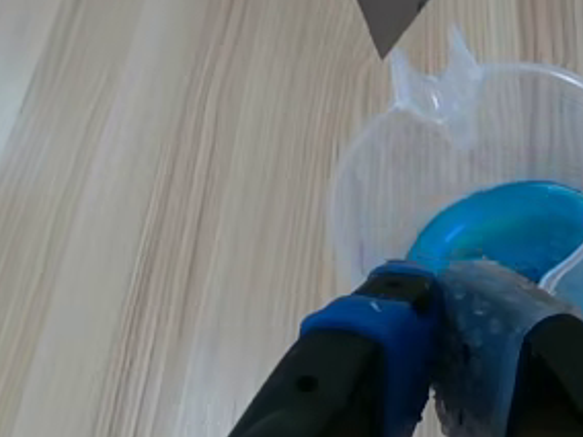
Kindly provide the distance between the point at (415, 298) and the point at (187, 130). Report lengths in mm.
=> 374 millimetres
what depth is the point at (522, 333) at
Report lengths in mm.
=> 88 millimetres
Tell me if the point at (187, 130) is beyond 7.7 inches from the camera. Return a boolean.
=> True
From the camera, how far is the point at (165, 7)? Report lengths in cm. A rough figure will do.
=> 55 centimetres
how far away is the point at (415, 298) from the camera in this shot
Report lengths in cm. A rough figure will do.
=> 10 centimetres
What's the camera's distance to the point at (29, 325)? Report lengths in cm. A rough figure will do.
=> 42 centimetres
